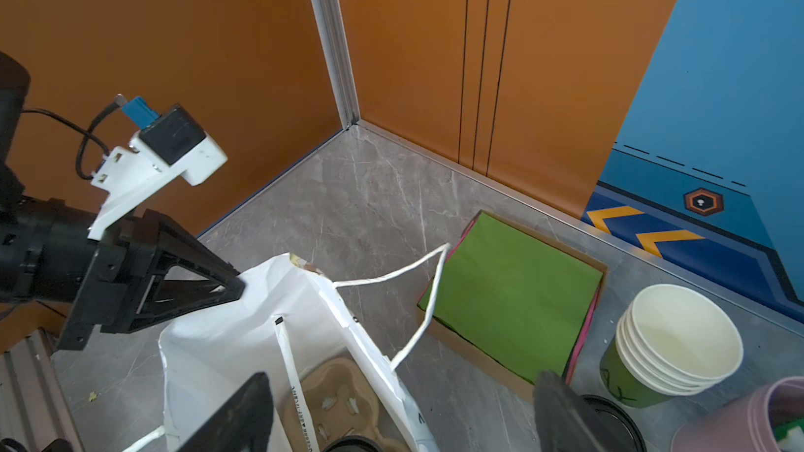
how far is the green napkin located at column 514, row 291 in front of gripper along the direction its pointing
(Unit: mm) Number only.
321

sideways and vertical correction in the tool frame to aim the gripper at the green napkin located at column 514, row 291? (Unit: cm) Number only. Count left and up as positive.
[-16.1, -24.3]

